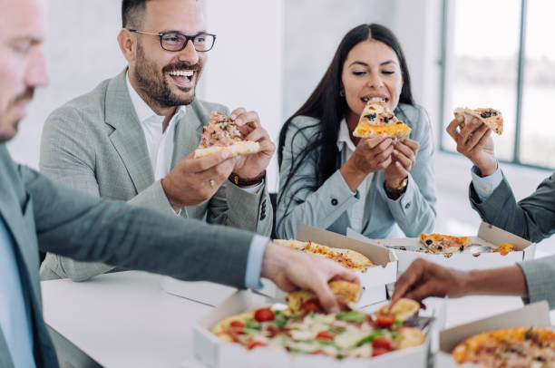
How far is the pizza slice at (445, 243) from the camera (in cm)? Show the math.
Edges: (419, 239), (471, 244)
Actual size ≈ 17.9 cm
Apparent size = √((471 − 419)² + (244 − 239)²) = 52 px
Focal length ≈ 610 px
Distance from the camera = focal length × actual size / apparent size = 610 × 17.9 / 52 = 210.0 cm
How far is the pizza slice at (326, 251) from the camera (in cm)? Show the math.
Edges: (275, 240), (365, 271)
Actual size ≈ 30.0 cm
Apparent size = √((365 − 275)² + (271 − 240)²) = 95 px
Distance from the camera = focal length × actual size / apparent size = 610 × 30.0 / 95 = 192.6 cm
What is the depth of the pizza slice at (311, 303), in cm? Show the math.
Edges: (285, 300), (361, 293)
Actual size ≈ 17.3 cm
Apparent size = √((361 − 285)² + (300 − 293)²) = 76 px
Distance from the camera = focal length × actual size / apparent size = 610 × 17.3 / 76 = 138.9 cm
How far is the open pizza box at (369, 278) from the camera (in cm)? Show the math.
Edges: (303, 225), (377, 303)
Actual size ≈ 32.6 cm
Apparent size = √((377 − 303)² + (303 − 225)²) = 108 px
Distance from the camera = focal length × actual size / apparent size = 610 × 32.6 / 108 = 184.1 cm
